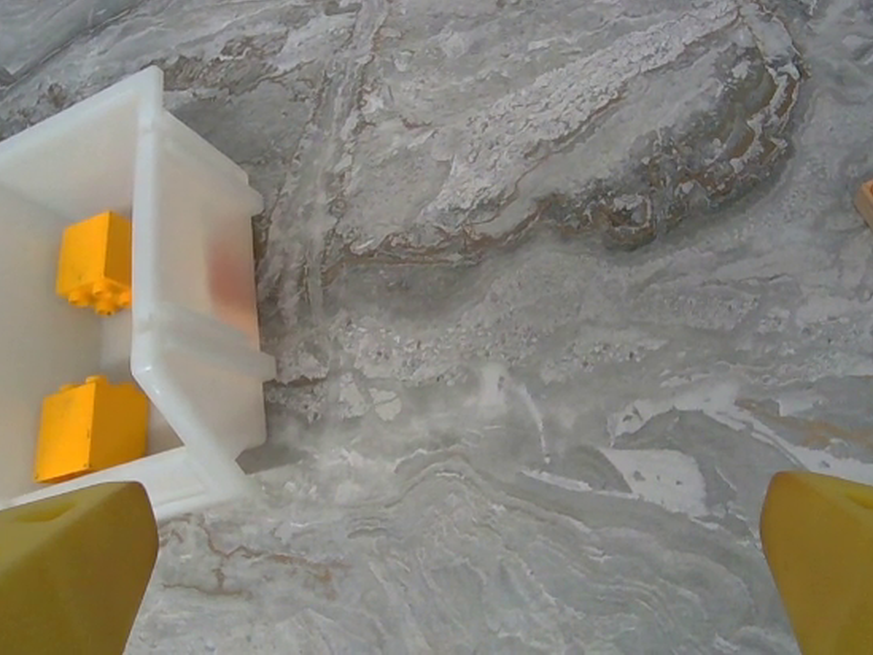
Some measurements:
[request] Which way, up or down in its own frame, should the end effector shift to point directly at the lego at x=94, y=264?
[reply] It's down in the gripper's frame.
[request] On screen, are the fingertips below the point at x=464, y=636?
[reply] No.
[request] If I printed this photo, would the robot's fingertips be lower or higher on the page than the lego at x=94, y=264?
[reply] In the photo, the robot's fingertips appear lower than the lego at x=94, y=264.
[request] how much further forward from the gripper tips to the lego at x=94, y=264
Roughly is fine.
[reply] 8 inches along the approach axis.
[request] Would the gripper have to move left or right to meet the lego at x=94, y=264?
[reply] Left for the lego at x=94, y=264.
